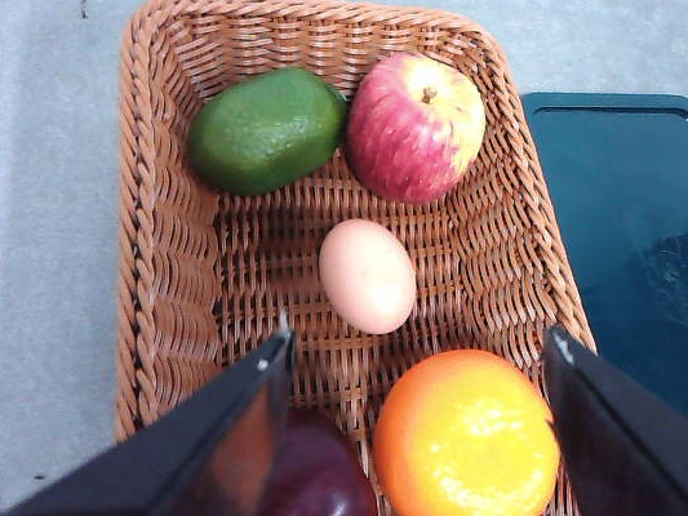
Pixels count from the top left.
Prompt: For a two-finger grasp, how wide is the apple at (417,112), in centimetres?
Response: Approx. 6.6 centimetres

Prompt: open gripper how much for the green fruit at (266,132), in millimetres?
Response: Approx. 53 millimetres

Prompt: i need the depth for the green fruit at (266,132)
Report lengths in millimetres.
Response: Approx. 272 millimetres

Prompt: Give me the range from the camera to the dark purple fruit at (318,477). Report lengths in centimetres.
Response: Approx. 21.0 centimetres

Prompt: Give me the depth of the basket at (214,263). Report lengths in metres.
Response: Approx. 0.290 metres

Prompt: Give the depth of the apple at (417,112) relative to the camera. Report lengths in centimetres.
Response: Approx. 27.9 centimetres

